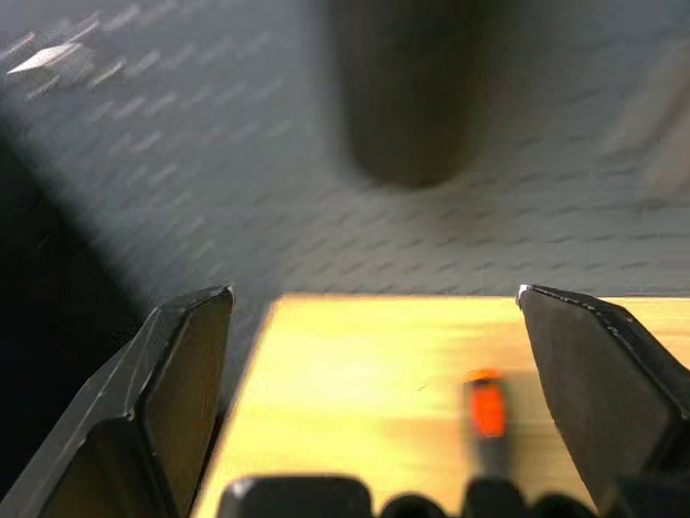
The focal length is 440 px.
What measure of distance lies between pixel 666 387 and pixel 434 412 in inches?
8.53

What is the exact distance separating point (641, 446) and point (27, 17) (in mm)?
338

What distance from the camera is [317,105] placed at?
256 mm

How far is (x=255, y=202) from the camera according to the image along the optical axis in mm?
320

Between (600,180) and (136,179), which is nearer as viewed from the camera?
(600,180)

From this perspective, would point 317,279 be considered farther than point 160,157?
Yes

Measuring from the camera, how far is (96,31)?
0.25 metres

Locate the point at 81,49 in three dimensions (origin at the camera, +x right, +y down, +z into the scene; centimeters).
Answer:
(-15.7, -12.5, 25.6)

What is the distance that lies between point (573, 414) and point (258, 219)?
27.7cm

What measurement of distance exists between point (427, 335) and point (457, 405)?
0.192 ft

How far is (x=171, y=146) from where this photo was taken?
29.6 centimetres

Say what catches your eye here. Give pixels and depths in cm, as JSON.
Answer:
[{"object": "orange handle", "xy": [487, 407], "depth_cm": 25.8}]

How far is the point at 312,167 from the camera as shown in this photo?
28.8cm

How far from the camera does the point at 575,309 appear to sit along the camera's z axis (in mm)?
84

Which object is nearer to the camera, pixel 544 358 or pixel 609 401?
pixel 609 401

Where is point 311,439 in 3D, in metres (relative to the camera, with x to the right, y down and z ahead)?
(-0.021, 0.114, 0.274)

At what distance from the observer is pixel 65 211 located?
1.195 ft

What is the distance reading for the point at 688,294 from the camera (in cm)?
29.7
